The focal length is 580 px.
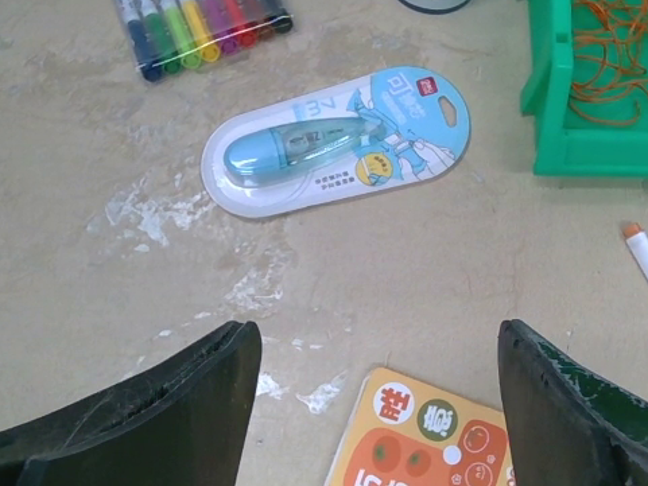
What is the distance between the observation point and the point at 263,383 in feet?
1.086

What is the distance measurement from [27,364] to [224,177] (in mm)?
149

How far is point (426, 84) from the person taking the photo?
0.368 metres

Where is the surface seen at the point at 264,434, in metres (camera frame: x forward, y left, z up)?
(0.324, 0.031, -0.104)

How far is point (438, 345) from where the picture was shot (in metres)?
0.328

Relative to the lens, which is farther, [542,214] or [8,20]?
[8,20]

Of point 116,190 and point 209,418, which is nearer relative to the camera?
point 209,418

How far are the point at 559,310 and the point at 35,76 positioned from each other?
1.176 ft

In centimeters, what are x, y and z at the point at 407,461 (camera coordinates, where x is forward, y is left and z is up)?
(30.3, -4.5, -11.5)

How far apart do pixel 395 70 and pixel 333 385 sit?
0.201 m

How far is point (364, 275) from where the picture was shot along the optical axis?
1.123 ft

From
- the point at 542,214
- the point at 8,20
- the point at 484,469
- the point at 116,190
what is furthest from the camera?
the point at 8,20

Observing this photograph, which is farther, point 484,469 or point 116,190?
point 116,190

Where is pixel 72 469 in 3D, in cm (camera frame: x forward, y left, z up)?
(6.9, 2.8, -2.5)

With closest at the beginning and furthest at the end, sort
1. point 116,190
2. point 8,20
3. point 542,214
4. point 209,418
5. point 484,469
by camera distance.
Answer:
point 209,418 < point 484,469 < point 542,214 < point 116,190 < point 8,20

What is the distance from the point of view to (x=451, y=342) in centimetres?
32.7

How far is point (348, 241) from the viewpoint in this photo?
348 millimetres

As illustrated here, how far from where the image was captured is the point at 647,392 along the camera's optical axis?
31.0cm

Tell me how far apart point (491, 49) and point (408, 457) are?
262mm

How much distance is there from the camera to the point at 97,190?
1.212 feet

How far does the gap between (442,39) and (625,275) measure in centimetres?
19.4

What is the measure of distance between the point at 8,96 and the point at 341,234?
0.229m

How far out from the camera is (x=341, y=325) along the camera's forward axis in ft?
1.102
